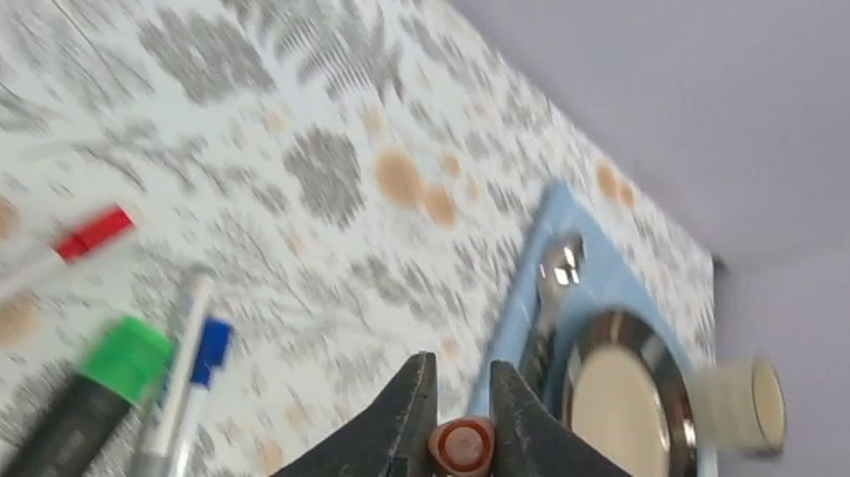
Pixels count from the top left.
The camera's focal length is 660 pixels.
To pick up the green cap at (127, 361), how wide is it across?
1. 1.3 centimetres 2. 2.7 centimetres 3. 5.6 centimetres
2.
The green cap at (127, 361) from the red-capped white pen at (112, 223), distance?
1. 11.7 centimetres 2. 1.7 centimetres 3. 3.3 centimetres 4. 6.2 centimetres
4.
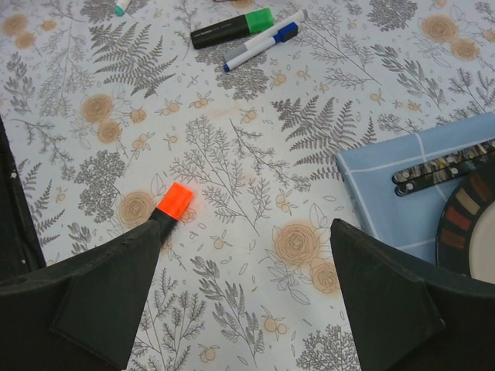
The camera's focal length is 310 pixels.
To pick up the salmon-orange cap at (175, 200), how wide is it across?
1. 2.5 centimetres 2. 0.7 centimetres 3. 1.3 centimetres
1.
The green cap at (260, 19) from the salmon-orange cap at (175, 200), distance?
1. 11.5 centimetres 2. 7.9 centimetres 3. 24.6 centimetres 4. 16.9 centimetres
3.
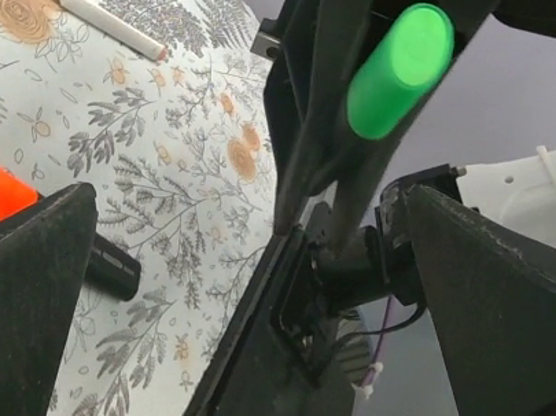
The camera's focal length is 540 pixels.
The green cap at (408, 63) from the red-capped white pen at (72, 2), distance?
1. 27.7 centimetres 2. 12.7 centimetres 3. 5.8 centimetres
1.
